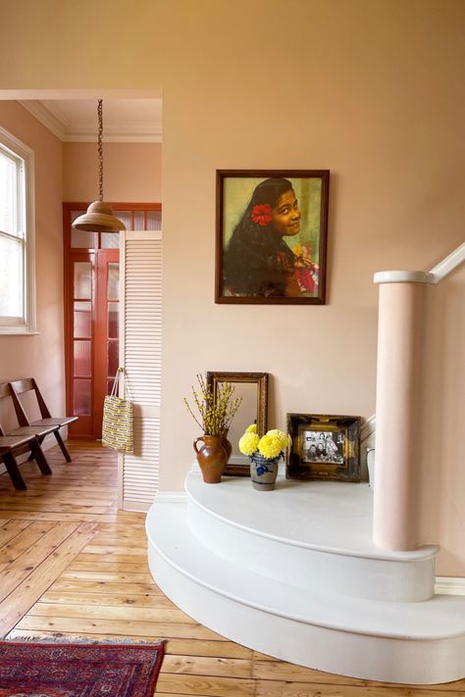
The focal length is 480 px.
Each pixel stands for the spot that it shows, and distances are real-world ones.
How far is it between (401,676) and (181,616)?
96 centimetres

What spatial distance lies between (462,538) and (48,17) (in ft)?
11.5

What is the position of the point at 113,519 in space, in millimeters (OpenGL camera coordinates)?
(-826, -1183, -3297)

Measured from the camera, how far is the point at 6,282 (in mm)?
4480

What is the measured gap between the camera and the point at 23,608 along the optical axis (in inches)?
88.6

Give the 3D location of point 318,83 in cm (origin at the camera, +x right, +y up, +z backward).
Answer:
(49, 151, -271)

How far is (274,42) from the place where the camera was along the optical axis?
2713 mm

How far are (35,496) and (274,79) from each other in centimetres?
338

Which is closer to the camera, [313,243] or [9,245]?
[313,243]

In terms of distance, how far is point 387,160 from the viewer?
2.71 metres

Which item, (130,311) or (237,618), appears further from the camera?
(130,311)

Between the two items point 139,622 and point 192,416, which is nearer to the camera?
point 139,622

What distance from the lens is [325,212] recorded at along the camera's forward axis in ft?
8.91

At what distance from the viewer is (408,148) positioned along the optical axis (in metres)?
2.69

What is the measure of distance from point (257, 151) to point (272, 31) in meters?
0.67

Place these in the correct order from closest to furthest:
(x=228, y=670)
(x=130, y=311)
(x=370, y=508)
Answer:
(x=228, y=670)
(x=370, y=508)
(x=130, y=311)

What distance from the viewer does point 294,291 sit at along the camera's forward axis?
277 centimetres

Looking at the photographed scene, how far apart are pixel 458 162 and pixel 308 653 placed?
8.47ft

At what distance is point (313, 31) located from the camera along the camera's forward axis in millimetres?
2693

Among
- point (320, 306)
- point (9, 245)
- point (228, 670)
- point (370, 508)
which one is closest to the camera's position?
point (228, 670)

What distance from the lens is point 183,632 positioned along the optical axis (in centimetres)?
209

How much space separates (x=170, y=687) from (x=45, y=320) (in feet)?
13.3

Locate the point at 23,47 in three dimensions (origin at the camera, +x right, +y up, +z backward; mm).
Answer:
(-1234, 1774, -2803)
